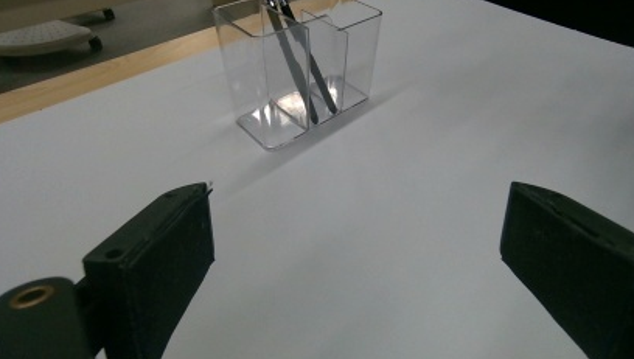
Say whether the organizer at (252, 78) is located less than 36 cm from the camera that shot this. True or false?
True.

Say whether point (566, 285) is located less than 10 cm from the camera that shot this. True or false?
True.

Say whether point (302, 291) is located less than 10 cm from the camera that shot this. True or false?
False.

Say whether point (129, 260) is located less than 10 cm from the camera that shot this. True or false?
True.

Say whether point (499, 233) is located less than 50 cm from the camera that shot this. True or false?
True.

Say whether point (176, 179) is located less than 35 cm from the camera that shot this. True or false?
True.

